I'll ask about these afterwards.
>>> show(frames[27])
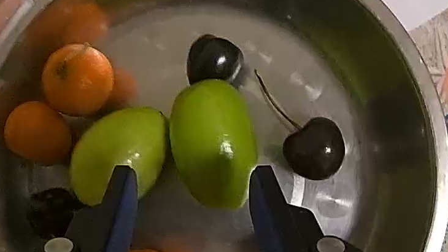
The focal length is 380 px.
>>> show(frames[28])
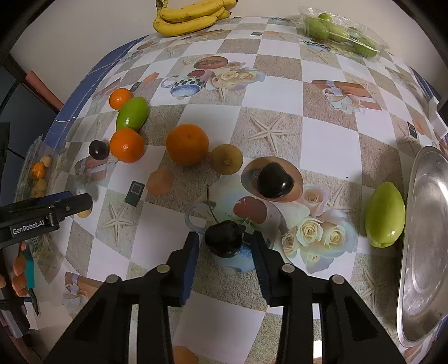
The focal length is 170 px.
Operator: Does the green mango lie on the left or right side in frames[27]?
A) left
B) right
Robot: A)
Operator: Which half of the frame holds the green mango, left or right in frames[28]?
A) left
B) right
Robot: A)
